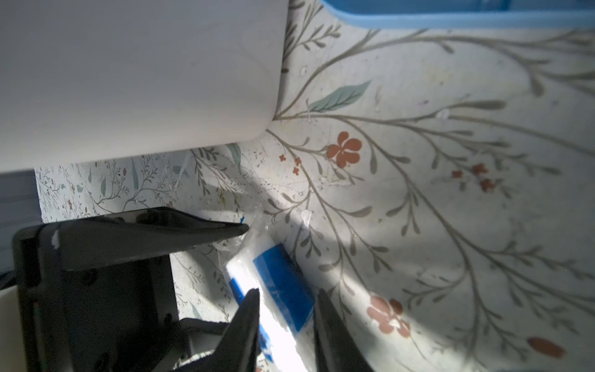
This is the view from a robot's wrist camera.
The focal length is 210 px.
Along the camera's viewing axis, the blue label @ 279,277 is 10.6 centimetres out.
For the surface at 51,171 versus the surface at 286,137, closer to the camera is the surface at 286,137.
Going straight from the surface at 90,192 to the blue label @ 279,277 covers 34.4 centimetres.
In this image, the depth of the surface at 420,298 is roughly 8.9 centimetres.
